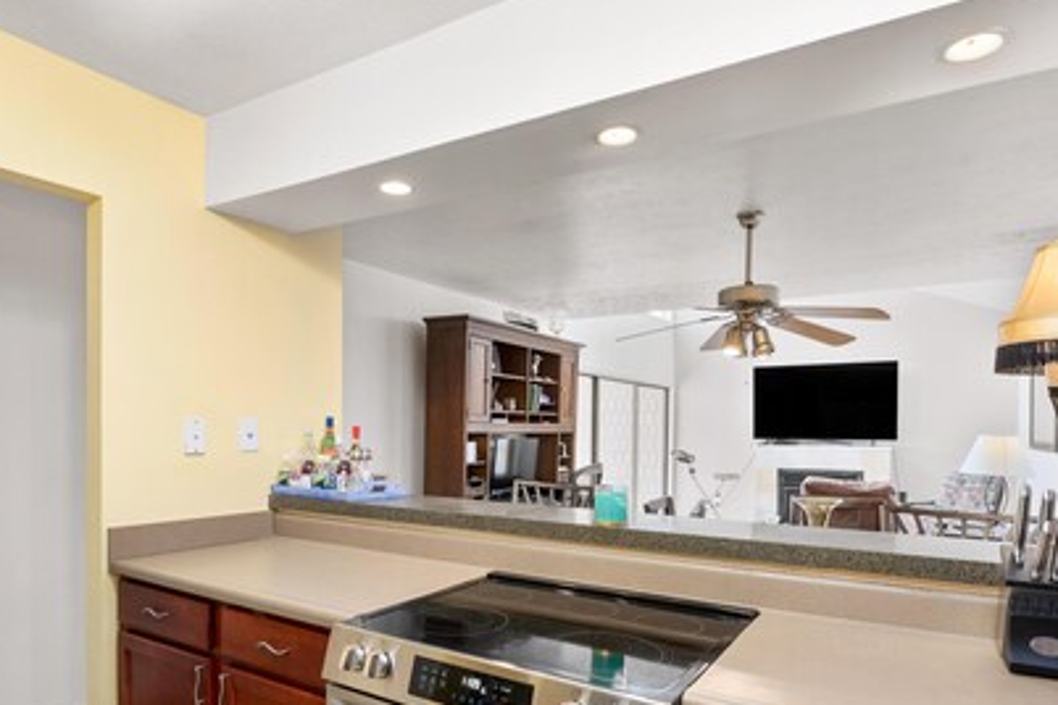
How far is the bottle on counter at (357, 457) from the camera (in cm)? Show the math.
Opposite edges: (358, 425), (357, 490)
Actual size ≈ 25.1 cm
Size in the image = √((358 - 357)² + (490 - 425)²) = 65 px
Focal length ≈ 690 px
Depth = focal length × actual size / size in the image = 690 × 25.1 / 65 = 266.4 cm
